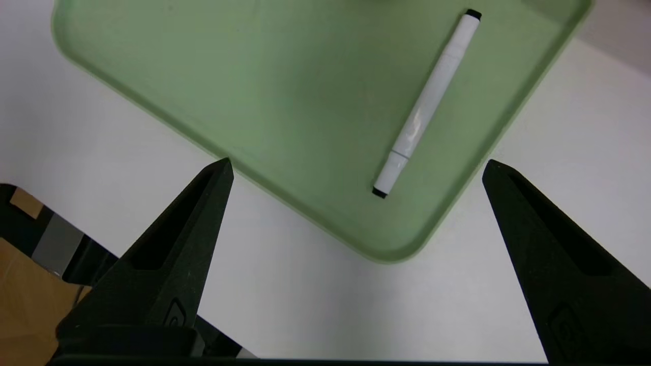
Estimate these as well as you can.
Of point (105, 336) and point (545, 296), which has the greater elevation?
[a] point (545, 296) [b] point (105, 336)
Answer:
b
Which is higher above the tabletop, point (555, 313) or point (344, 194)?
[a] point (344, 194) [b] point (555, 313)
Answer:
b
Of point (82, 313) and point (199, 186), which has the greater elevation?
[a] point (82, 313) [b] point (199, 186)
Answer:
a
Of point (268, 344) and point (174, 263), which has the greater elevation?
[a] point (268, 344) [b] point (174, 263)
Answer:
b
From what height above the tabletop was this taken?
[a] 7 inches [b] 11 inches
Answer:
b
